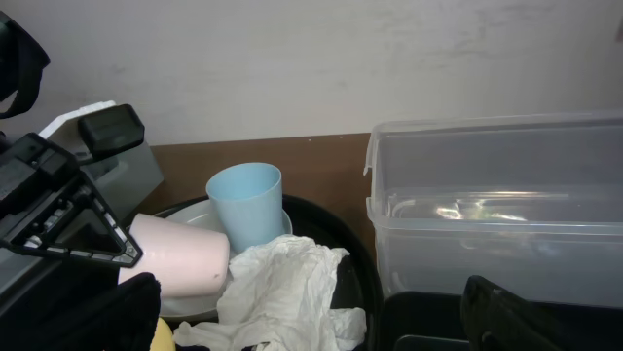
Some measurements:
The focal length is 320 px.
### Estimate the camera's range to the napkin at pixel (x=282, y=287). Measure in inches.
9.3 in

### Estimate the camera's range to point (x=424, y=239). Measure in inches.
8.5 in

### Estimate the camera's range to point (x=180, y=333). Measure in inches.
8.7 in

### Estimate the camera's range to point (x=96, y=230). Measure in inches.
9.5 in

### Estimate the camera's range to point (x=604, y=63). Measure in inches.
19.3 in

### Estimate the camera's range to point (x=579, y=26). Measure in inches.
18.6 in

